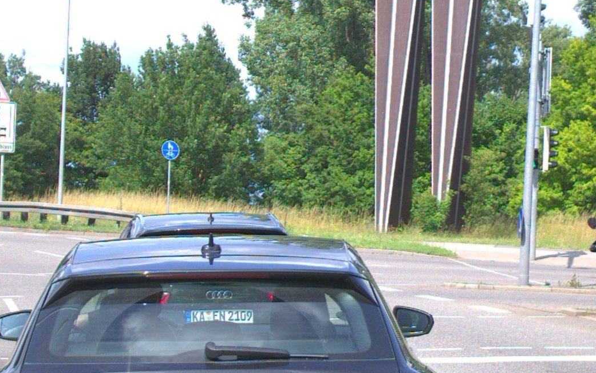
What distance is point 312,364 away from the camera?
624cm

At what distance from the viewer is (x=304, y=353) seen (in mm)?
6525

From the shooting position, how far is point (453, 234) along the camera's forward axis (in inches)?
2256

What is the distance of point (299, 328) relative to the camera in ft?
23.2

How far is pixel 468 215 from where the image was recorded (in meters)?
63.5

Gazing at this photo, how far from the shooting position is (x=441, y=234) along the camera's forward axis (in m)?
57.1

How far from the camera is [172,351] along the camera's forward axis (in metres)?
7.64
